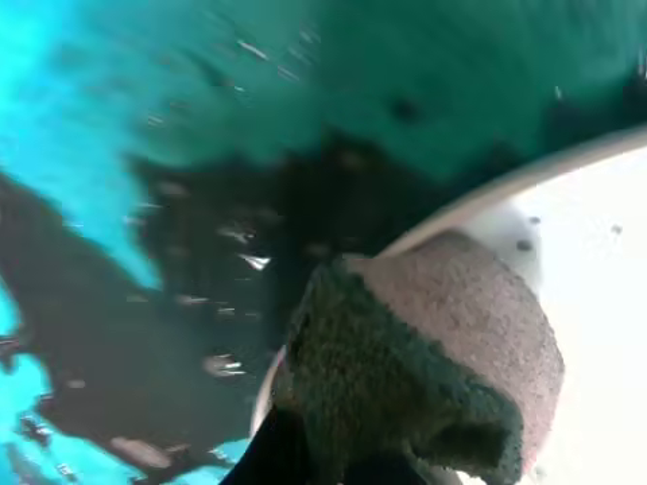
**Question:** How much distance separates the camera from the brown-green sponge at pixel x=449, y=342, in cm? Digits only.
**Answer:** 6.8

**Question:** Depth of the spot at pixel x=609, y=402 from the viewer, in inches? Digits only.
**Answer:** 3.5

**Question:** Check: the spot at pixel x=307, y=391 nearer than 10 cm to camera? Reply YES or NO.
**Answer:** YES.

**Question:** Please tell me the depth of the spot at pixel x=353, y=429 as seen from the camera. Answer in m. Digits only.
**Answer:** 0.061

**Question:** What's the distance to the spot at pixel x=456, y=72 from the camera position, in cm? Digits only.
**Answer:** 6.6

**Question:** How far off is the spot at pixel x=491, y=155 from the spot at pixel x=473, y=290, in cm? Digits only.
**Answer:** 2.2

